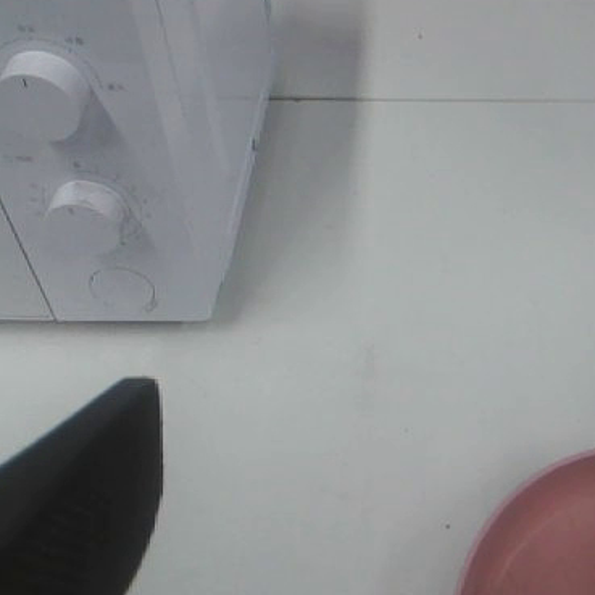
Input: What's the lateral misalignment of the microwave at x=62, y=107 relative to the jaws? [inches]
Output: 5.4 inches left, roughly.
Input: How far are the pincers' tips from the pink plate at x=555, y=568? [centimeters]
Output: I'd put it at 30.2 centimeters.
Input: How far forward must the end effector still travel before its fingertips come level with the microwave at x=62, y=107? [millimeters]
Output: The microwave at x=62, y=107: 241 millimeters.
